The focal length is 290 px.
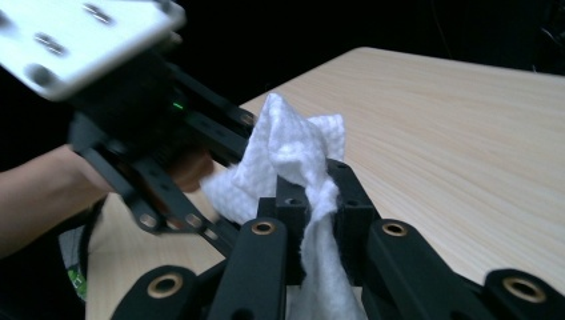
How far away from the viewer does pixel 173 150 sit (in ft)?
0.579

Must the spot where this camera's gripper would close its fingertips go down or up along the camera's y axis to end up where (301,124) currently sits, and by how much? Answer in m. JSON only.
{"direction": "up", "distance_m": 0.018}

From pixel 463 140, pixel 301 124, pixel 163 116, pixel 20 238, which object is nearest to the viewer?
pixel 301 124

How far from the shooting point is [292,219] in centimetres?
7.8

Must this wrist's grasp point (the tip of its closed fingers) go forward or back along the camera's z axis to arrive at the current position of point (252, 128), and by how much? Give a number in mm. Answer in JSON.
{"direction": "forward", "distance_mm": 56}

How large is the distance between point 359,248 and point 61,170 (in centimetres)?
24.2

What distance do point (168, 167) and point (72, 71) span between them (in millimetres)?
82

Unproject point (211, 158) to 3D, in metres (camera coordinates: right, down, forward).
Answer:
(-0.050, -0.001, 0.206)

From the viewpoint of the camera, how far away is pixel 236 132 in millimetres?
171

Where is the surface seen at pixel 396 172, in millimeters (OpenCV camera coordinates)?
(123, 14, 311)

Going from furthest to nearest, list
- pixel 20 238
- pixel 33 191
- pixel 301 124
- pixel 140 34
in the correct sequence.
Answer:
pixel 20 238, pixel 33 191, pixel 140 34, pixel 301 124

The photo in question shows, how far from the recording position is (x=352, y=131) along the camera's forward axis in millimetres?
395

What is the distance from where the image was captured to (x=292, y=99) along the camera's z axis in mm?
524

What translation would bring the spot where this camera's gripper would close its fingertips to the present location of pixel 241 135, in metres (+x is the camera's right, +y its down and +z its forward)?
(-0.032, -0.021, 0.057)

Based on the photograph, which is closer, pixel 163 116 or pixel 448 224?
pixel 163 116

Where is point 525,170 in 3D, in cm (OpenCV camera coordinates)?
(22.7, 1.0, 26.8)

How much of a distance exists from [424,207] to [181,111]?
0.741 ft

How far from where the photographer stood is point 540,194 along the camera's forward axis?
245 millimetres

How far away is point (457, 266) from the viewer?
217mm

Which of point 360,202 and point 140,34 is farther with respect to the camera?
point 140,34

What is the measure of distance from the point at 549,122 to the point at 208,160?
35.7 cm

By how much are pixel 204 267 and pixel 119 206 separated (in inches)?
7.87

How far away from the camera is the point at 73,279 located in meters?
0.328

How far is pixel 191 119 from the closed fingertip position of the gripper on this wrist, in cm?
8.4

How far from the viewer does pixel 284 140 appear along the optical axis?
3.56 inches
